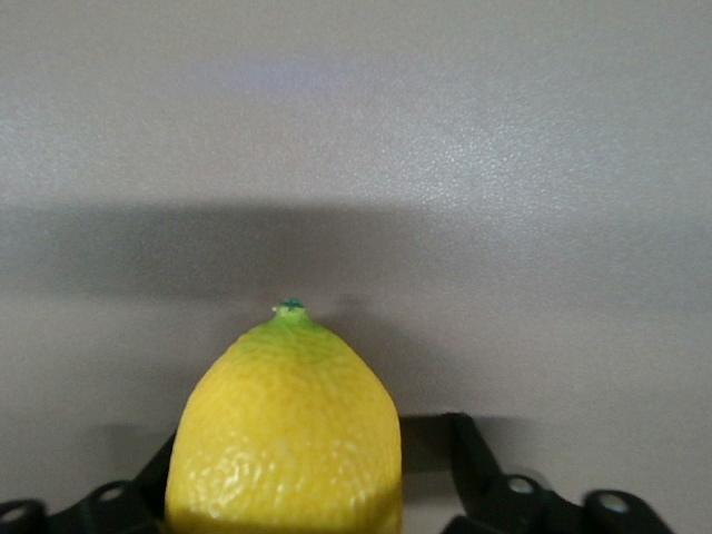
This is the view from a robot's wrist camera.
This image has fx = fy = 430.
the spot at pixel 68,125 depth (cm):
13.1
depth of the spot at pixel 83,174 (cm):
13.2
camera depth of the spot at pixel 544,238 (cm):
13.4
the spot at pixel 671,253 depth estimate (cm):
13.4
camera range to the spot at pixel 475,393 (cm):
14.1
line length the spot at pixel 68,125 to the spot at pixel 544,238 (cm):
15.1
